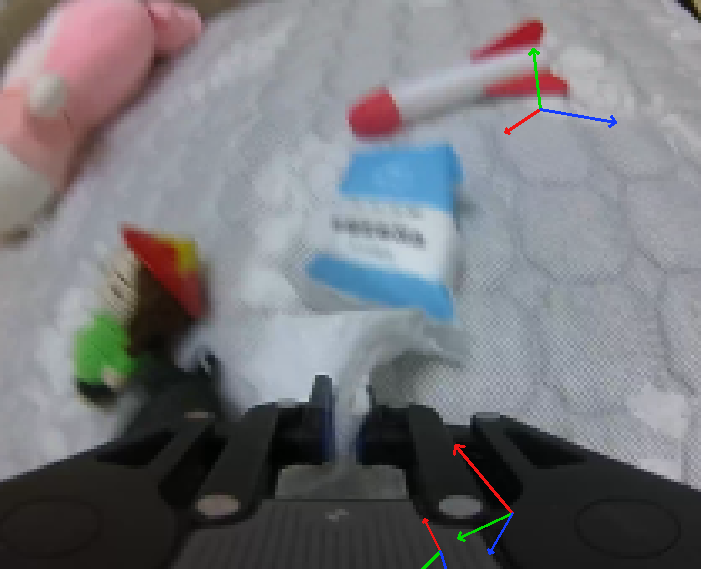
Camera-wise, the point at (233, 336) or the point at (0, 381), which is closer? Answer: The point at (233, 336).
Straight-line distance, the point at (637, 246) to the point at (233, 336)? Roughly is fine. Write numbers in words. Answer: Twenty-five centimetres.
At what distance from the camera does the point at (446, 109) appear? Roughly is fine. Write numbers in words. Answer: Thirty centimetres.
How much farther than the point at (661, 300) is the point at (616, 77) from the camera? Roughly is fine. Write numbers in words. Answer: Nine centimetres.
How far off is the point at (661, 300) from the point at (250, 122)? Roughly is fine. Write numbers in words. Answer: Thirty-eight centimetres.
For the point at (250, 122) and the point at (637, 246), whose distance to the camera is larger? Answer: The point at (250, 122).
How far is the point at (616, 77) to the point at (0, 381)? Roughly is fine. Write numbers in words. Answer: Sixty-seven centimetres.
